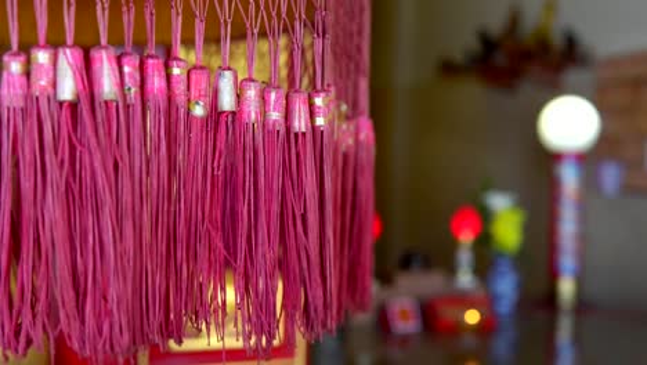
Operator: Using depth, how far is the white glowing globe lamp at (x=568, y=125) from the lamp post at (x=567, y=198) (meters)? Just the number.
Robot: 0.22
Operator: Camera distance of point (x=445, y=244) (meters)? Just the number.
Robot: 3.79
Operator: Estimate how far from the lens the blurred red object at (x=459, y=313) is. [meters] Just the number.
Robot: 2.59
Operator: What's the camera's distance to the green object at (x=508, y=230) (meters)? Just the number.
Robot: 2.87
Operator: Camera-wise, point (x=20, y=167) or the lamp post, which is closer?
Robot: point (x=20, y=167)
Operator: Give the depth of the white glowing globe lamp relative to the camera. [meters] Just the number.
Robot: 2.82
